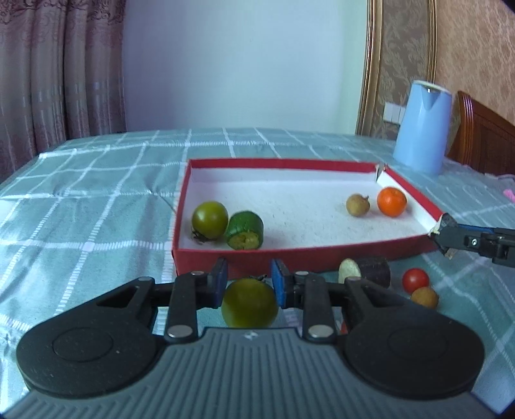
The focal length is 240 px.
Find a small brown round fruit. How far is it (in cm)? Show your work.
Position in the image: (357, 205)
Endpoints: (358, 193), (358, 217)
Size in pixels = 217 − 193 = 24 px
Actual size ≈ 2.9 cm
Depth = focal length × actual size ÷ size in pixels = 240 × 2.9 ÷ 24 = 29.0 cm
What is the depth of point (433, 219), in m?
0.254
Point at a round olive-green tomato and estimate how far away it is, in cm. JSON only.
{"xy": [249, 303], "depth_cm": 12.2}
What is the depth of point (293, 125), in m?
1.135
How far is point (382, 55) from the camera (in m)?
0.817
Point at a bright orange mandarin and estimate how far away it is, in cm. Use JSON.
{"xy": [392, 201], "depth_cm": 27.4}
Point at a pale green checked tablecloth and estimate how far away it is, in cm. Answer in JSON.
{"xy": [97, 193], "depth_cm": 28.4}
